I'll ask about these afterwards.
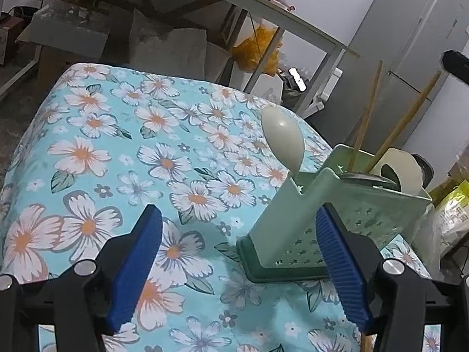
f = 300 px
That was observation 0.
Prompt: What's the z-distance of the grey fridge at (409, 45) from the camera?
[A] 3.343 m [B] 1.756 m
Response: B

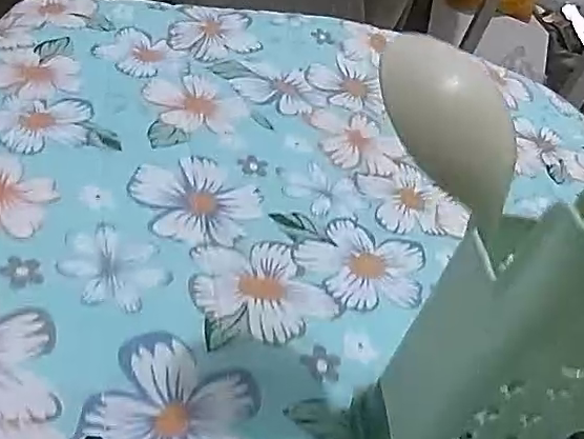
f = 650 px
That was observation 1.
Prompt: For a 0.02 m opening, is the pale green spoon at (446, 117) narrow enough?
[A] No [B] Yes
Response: A

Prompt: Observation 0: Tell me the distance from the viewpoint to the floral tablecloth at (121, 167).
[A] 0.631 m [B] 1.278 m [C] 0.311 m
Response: C

